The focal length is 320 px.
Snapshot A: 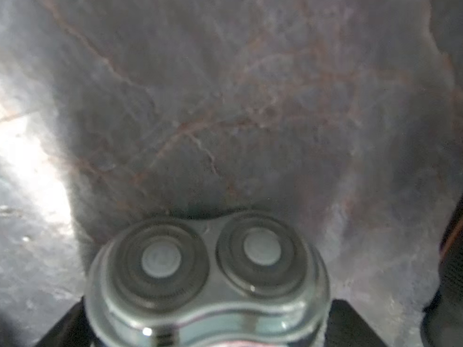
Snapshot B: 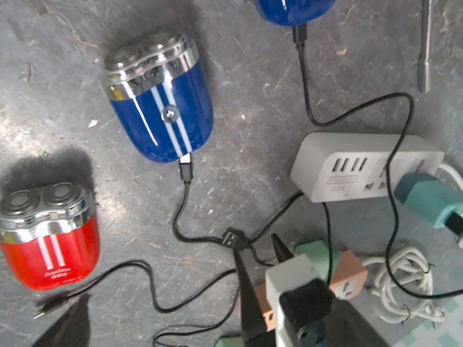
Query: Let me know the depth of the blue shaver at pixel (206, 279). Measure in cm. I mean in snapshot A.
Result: approx. 7.1 centimeters
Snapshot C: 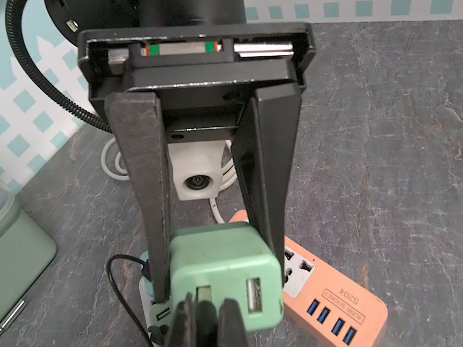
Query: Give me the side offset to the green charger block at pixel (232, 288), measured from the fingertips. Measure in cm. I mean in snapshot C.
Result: 0.9 centimeters to the right
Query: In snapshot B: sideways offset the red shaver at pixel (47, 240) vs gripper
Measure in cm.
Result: 9.5 centimeters to the left
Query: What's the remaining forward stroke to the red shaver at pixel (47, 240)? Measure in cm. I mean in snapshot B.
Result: approx. 8.2 centimeters
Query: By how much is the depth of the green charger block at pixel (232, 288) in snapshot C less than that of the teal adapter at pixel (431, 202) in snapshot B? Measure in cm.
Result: 16.6 centimeters
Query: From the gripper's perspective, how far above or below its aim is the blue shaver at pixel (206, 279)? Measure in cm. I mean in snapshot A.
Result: 3.1 centimeters up
